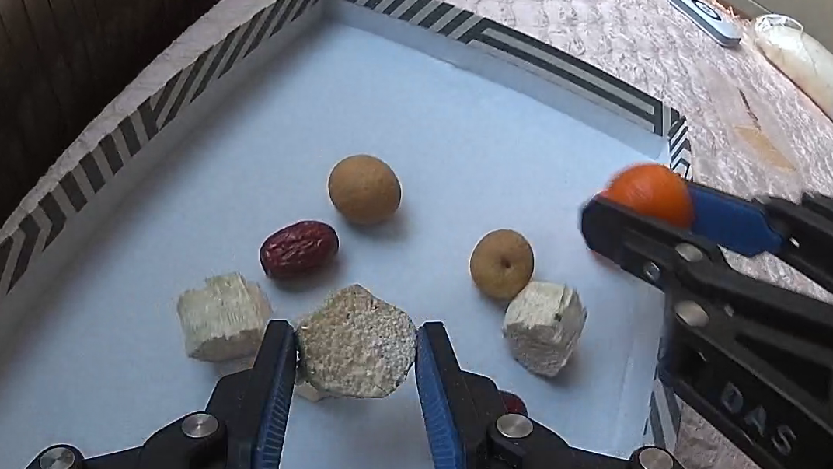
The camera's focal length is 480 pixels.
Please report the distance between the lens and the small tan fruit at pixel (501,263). Depth: 16.4cm.
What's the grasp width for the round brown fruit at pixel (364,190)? roughly 2.6cm
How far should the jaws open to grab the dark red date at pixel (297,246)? Approximately 1.9cm.
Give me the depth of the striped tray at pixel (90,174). The camera is 16.0cm from the striped tray at pixel (90,174).
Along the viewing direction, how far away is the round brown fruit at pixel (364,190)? Maybe 17.5cm.
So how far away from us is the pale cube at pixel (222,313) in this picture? The pale cube at pixel (222,313) sits about 13.4cm away.
